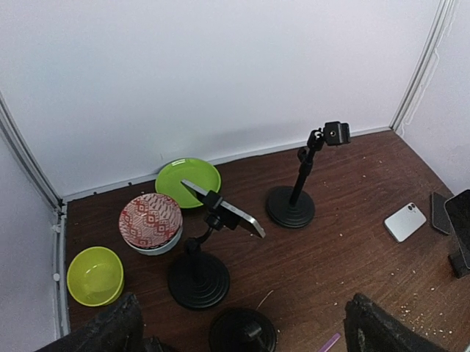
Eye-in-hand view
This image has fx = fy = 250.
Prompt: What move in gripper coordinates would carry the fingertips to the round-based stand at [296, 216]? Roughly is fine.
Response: Right 11 centimetres / down 19 centimetres / forward 38 centimetres

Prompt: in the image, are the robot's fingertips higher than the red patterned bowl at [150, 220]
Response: No

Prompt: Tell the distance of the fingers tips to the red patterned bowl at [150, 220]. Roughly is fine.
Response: About 42 centimetres

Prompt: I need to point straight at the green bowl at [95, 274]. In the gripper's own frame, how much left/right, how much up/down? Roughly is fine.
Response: Left 28 centimetres / down 23 centimetres

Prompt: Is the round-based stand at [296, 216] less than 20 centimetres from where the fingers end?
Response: No

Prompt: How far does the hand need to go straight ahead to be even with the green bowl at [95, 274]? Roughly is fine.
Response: About 22 centimetres

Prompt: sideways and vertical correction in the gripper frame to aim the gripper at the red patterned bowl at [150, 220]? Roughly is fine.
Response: Left 19 centimetres / down 17 centimetres

